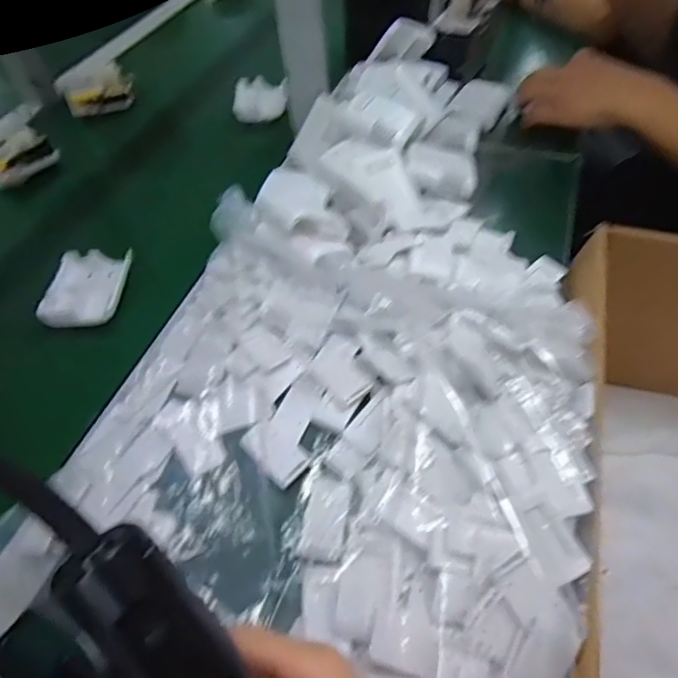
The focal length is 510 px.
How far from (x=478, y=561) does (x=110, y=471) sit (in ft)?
0.846

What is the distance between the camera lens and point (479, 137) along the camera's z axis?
630mm

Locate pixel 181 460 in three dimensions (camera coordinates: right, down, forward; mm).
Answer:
(-117, 90, 383)

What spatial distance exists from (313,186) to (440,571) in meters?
0.410

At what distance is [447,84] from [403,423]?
1.716ft

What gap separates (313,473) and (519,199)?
530 mm

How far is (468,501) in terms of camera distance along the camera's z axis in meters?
0.329

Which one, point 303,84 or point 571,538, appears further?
point 303,84

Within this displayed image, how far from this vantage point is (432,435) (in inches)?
13.93

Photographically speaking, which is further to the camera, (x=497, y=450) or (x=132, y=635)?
(x=497, y=450)

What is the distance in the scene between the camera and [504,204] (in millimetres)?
734

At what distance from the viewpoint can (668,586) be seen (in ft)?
1.591

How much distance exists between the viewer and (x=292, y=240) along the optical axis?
461mm

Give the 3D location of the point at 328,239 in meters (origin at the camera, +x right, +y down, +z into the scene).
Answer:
(-0.010, -0.093, 0.478)

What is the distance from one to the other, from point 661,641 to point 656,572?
6.0 centimetres

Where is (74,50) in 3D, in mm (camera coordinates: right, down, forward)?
(-562, -611, 1092)

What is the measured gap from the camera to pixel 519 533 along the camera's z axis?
1.011 feet

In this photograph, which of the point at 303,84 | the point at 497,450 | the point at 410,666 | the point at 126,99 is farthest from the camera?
the point at 126,99

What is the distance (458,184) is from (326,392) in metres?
0.292

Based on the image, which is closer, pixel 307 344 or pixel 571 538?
pixel 571 538

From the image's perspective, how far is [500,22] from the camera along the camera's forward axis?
2.936ft

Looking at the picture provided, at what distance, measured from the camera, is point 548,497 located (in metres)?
0.319

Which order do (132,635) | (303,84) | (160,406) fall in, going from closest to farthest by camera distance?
1. (132,635)
2. (160,406)
3. (303,84)
